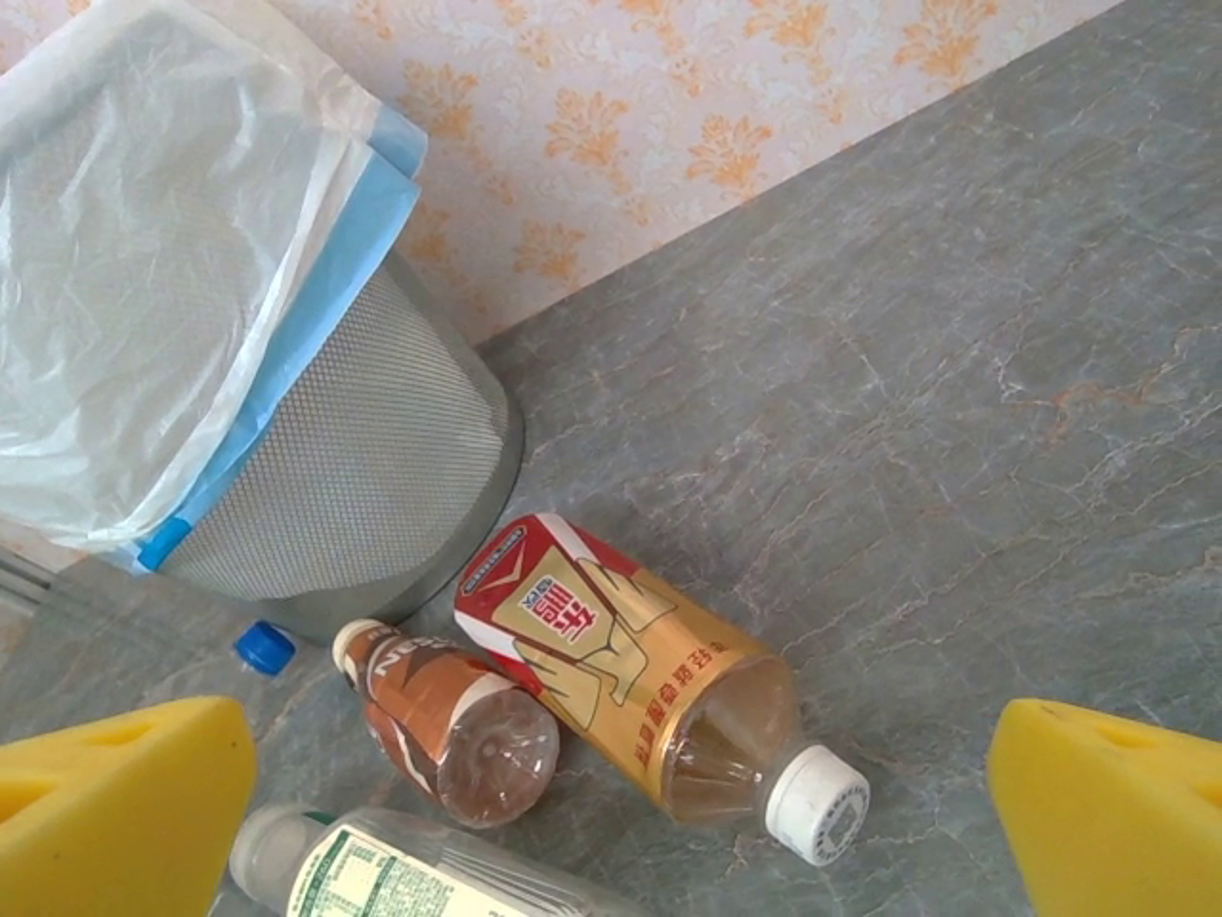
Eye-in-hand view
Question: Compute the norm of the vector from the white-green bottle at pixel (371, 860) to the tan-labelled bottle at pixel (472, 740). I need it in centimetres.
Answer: 5.2cm

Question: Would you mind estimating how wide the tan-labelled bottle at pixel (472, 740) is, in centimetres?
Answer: 5.1cm

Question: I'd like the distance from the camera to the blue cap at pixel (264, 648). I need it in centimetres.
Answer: 43.4cm

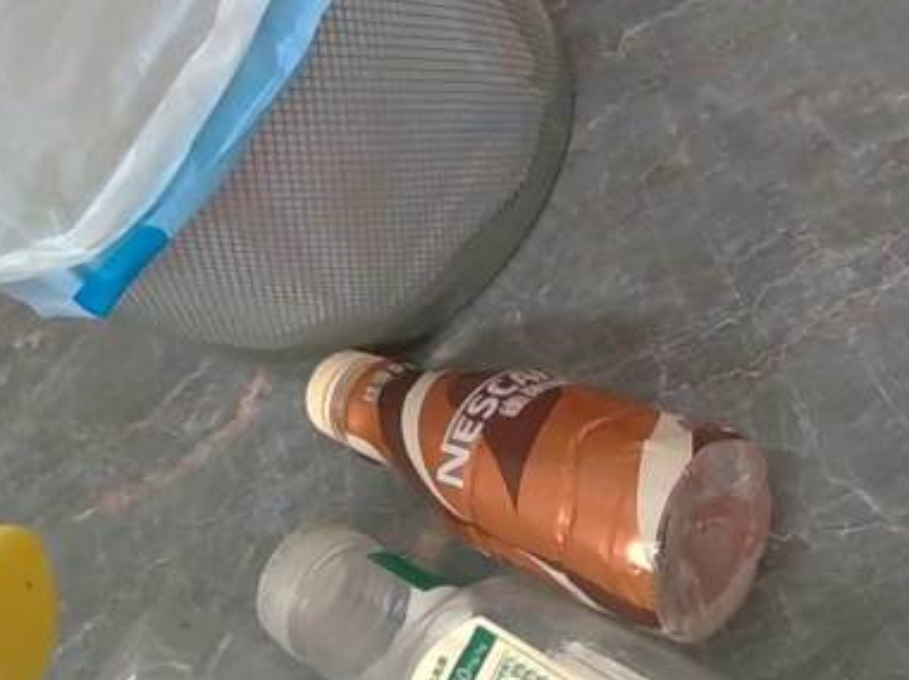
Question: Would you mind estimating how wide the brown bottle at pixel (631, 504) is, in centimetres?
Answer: 5.0cm

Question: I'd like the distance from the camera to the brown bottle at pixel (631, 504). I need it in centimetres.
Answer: 22.4cm

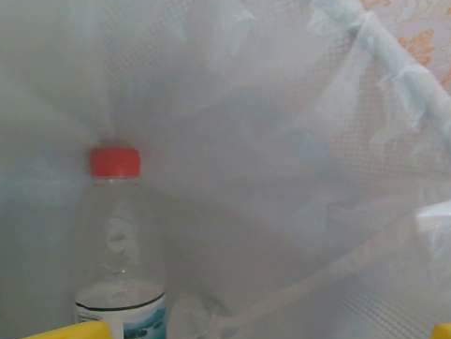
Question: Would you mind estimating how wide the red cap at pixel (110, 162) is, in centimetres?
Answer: 1.8cm

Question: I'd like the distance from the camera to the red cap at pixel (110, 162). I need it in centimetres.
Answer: 23.3cm

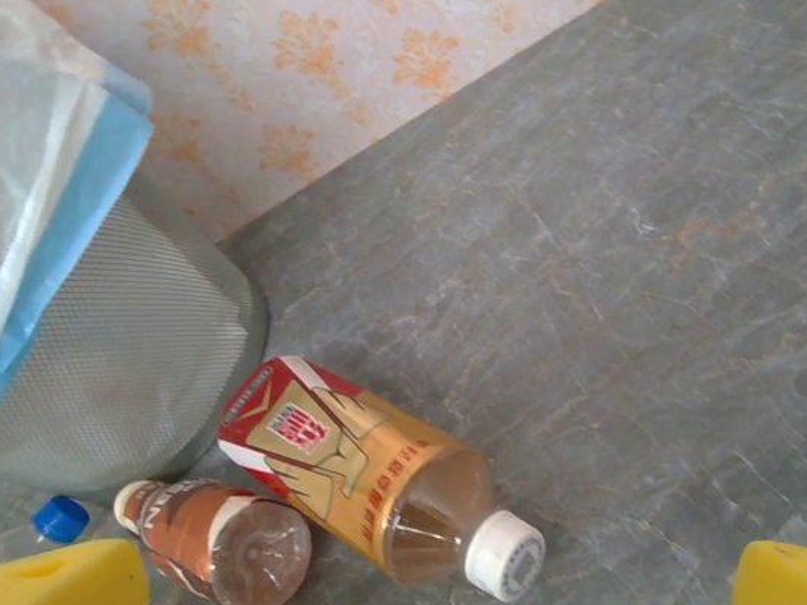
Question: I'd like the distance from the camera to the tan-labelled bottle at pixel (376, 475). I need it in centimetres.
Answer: 24.2cm

